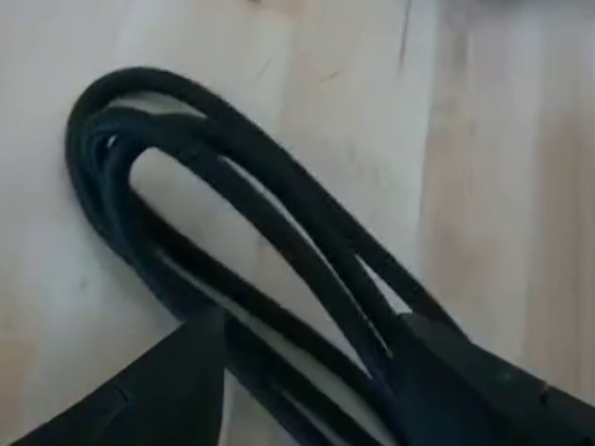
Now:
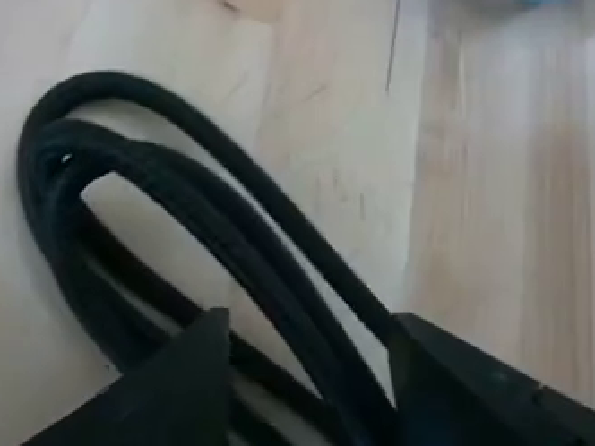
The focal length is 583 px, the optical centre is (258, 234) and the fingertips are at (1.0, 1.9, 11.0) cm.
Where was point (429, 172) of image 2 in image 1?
[439, 147]
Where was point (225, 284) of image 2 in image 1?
[252, 243]
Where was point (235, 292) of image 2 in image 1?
[261, 250]
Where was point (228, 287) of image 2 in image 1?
[254, 246]
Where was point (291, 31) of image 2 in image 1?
[310, 21]
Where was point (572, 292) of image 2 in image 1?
[578, 255]
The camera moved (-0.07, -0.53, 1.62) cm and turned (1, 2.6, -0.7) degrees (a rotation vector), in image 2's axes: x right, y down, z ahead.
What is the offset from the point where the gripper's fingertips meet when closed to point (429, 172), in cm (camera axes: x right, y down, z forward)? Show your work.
In image 1: (439, 147)
Lens distortion: small
With the camera's turn undone = (439, 147) rotated by (-1, -2.6, 0.7) degrees = (411, 160)
Disparity in x = 411 - 429 = -18 px
Pixels from centre = 411 - 258 = 153 px
Depth = (focal length * move right - pixels from centre * move ahead) / disparity = (583 * (-0.07) - 153 * 1.62) / (-18) = (-40.81 - 247.86) / (-18) = -288.67 / (-18) = 16.0 cm
Right of the camera = (x - centre x) * depth / focal length = (429 - 258) * 16.0 / 583 = 4.7 cm
Down from the camera = (y - centre y) * depth / focal length = (172 - 234) * 16.0 / 583 = -1.7 cm
Offset = (right, down, depth) - fingertips = (4.7, -1.7, 16.0) - (1.0, 1.9, 11.0) = (3.7, -3.6, 5.0) cm
Is that point where the fingertips would close? no
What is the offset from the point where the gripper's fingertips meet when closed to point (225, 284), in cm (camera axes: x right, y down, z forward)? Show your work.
In image 1: (252, 243)
Lens distortion: small
With the camera's turn undone = (252, 243) rotated by (-1, -2.6, 0.7) degrees = (225, 253)
Disparity in y = 253 - 284 = -31 px
Pixels from centre = 253 - 234 = 19 px
Depth = (focal length * move down - pixels from centre * move ahead) / disparity = (583 * (-0.53) - 19 * 1.62) / (-31) = (-308.99 - 30.78) / (-31) = -339.77 / (-31) = 11.0 cm
Right of the camera = (x - centre x) * depth / focal length = (225 - 258) * 11.0 / 583 = -0.6 cm
Down from the camera = (y - centre y) * depth / focal length = (284 - 234) * 11.0 / 583 = 0.9 cm
Offset = (right, down, depth) - fingertips = (-0.6, 0.9, 11.0) - (1.0, 1.9, 11.0) = (-1.6, -1.0, 0.0) cm
Is that point where the fingertips would close? yes
